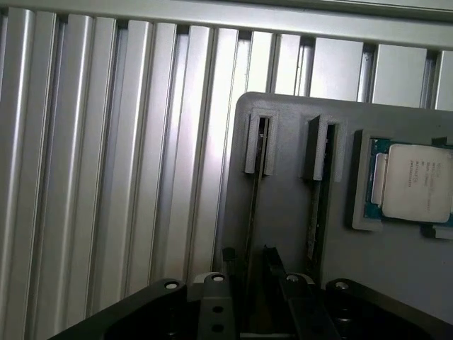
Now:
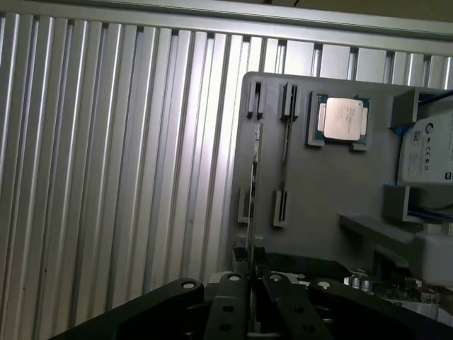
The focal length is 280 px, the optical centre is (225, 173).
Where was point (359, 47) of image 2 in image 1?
[443, 50]
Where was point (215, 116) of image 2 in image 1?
[191, 167]
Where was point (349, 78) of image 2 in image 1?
[423, 103]
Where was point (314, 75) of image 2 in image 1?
[363, 96]
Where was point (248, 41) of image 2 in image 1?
[248, 38]
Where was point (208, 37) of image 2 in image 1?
[178, 32]
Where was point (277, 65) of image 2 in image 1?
[298, 78]
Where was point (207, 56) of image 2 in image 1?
[179, 63]
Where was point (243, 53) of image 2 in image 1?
[240, 57]
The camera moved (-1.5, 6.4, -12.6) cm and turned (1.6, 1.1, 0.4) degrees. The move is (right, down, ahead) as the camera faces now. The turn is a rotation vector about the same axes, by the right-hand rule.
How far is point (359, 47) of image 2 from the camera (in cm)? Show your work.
In image 1: (443, 50)
Lens distortion: small
With the camera's turn undone = (443, 50) rotated by (-1.6, -1.1, -0.4) degrees = (431, 59)
Disparity in x = 431 - 359 = 72 px
Pixels from centre = 431 - 225 = 206 px
Depth = (focal length * move right - pixels from centre * move ahead) / disparity = (280 * (-1.5) - 206 * (-12.6)) / 72 = (-420 - (-2595.6)) / 72 = 2175.6 / 72 = 30.2 cm
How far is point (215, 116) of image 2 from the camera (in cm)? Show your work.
In image 1: (191, 167)
Lens distortion: small
With the camera's turn undone = (191, 167) rotated by (-1.6, -1.1, -0.4) degrees = (186, 175)
Disparity in y = 175 - 116 = 59 px
Pixels from centre = 175 - 173 = 2 px
Depth = (focal length * move down - pixels from centre * move ahead) / disparity = (280 * 6.4 - 2 * (-12.6)) / 59 = (1792 - (-25.2)) / 59 = 1817.2 / 59 = 30.8 cm
